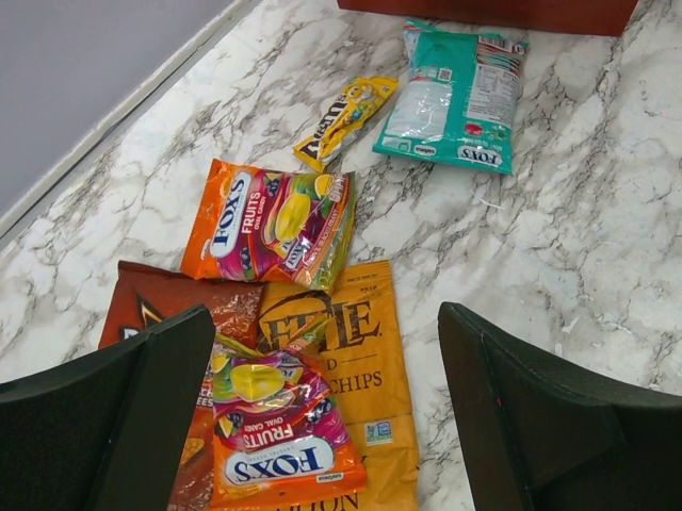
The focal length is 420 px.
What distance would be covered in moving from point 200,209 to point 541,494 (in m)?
0.428

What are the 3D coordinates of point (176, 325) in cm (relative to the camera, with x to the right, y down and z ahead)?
(-4.8, 1.8, 11.8)

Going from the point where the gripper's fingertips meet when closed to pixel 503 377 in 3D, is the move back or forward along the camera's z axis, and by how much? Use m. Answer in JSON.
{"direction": "back", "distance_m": 0.057}

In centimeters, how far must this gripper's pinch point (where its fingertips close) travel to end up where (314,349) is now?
24.7

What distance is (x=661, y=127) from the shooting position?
40.1cm

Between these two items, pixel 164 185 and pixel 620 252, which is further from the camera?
pixel 164 185

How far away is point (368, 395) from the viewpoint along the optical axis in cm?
37.3

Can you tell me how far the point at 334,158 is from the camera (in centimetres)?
45.4

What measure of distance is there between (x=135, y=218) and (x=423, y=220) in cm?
32.9

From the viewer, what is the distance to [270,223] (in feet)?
1.341

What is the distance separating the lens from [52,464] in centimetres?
6.7

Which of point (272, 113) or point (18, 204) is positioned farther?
point (18, 204)

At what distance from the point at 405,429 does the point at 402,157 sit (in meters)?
0.268

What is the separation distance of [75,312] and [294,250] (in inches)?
10.82

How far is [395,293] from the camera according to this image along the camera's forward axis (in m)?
0.405

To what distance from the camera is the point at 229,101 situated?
1.660 feet

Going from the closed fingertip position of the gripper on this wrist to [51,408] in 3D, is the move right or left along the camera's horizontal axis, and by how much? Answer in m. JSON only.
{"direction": "left", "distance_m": 0.040}

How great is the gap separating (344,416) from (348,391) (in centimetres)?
2.2

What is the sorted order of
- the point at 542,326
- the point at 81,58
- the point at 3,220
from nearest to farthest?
the point at 542,326 < the point at 81,58 < the point at 3,220

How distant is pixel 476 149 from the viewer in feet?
1.332

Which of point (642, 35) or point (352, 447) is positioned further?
point (642, 35)

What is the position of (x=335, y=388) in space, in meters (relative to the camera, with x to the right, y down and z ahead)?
(-0.009, 0.118, 0.387)

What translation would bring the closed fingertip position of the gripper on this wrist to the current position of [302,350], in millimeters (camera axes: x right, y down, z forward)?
(-30, 59, 213)

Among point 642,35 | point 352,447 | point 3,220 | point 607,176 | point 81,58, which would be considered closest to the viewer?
point 352,447

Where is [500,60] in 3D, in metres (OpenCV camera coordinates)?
(0.156, -0.203, 0.417)

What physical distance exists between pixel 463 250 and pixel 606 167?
6.32 inches

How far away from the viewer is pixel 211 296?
0.414 meters
